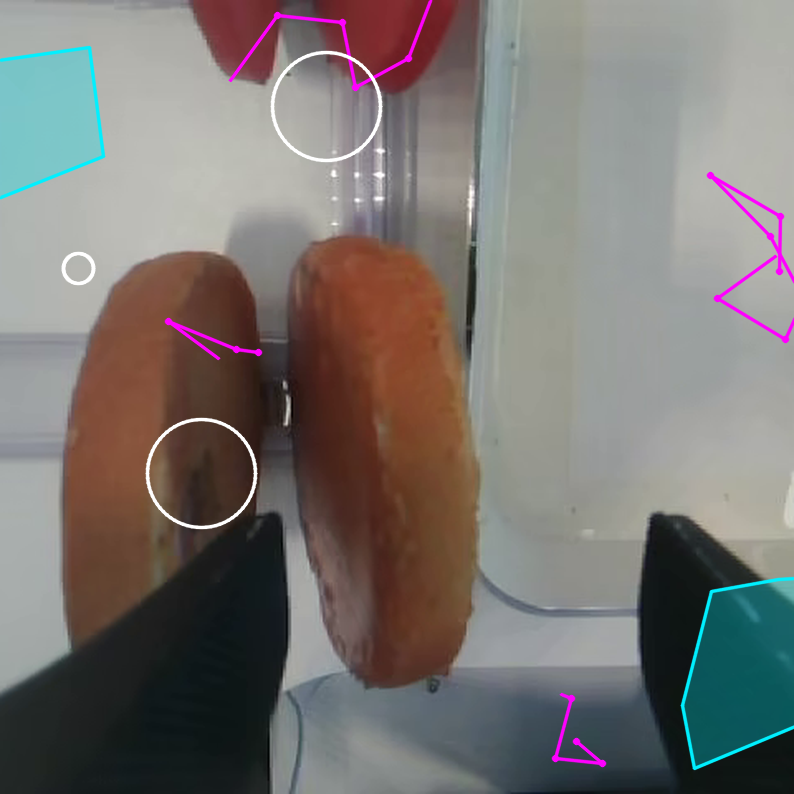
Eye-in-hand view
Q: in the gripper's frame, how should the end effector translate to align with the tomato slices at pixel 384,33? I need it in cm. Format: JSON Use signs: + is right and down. {"right_cm": -1.4, "down_cm": -7.1}
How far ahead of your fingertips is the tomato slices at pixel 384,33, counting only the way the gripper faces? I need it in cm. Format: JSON {"value_cm": 5.5}
